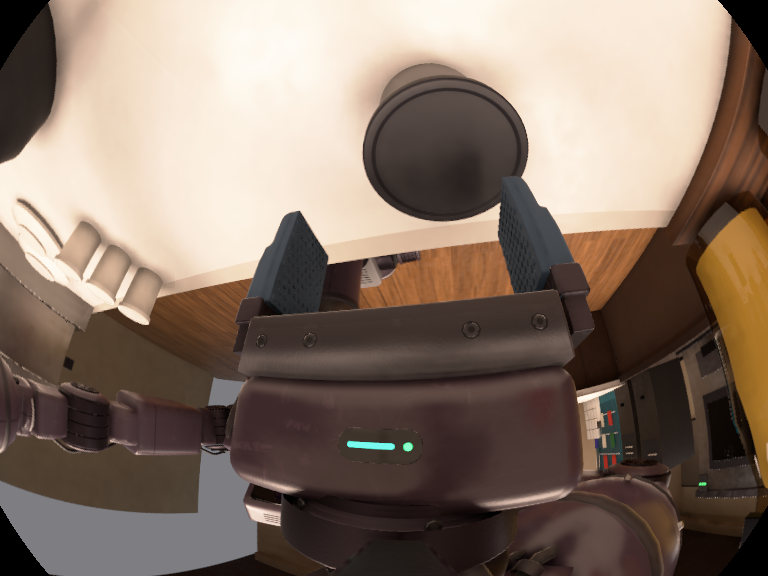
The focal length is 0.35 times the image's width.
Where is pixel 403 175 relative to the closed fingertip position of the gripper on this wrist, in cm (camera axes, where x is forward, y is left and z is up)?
(1.6, -0.2, 3.1)

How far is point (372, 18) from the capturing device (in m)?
0.116

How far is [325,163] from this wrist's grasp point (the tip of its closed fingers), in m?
0.145

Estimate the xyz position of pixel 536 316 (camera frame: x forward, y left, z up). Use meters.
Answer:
(0.058, -0.038, -0.007)

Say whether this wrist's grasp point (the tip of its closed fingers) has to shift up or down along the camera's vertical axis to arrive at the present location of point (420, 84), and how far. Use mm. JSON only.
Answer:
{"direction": "up", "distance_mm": 59}

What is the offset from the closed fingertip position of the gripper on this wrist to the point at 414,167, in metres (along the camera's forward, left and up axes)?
(0.011, -0.007, 0.034)

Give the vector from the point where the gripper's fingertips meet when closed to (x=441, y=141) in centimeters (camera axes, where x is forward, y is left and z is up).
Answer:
(-0.4, -2.1, 4.3)

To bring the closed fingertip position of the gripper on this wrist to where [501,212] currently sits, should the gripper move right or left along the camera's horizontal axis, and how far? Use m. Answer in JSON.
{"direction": "right", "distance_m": 0.046}

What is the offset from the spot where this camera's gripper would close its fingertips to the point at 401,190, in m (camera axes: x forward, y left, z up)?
(0.025, -0.001, 0.025)

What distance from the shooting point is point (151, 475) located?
3.140m

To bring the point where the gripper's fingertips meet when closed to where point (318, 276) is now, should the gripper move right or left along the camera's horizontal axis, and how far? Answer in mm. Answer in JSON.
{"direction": "left", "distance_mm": 44}

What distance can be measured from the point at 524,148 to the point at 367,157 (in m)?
0.087

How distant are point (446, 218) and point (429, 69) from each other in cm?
10.1

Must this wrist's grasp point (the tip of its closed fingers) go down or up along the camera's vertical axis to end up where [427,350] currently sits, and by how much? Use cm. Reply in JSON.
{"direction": "down", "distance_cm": 4.8}

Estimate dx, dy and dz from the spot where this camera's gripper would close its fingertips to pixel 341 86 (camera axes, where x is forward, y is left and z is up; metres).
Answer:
(0.037, 0.043, 0.124)

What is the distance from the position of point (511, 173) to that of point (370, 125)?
8.5 cm

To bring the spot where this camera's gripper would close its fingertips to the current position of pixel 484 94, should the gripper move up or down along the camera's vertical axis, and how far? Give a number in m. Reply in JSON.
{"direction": "up", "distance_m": 0.058}

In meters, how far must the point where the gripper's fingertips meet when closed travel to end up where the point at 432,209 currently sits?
0.046

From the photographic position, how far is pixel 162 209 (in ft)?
0.840

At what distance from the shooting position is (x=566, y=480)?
0.036 metres
